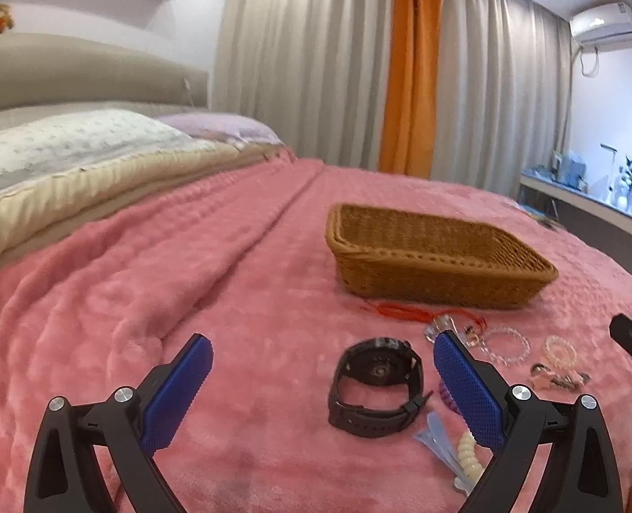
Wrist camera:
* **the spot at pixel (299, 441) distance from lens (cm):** 13.3
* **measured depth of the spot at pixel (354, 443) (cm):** 13.4
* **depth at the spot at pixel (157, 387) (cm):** 6.7
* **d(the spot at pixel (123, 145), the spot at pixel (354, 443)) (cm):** 55.2
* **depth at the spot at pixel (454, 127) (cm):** 180.1
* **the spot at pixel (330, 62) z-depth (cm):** 173.1
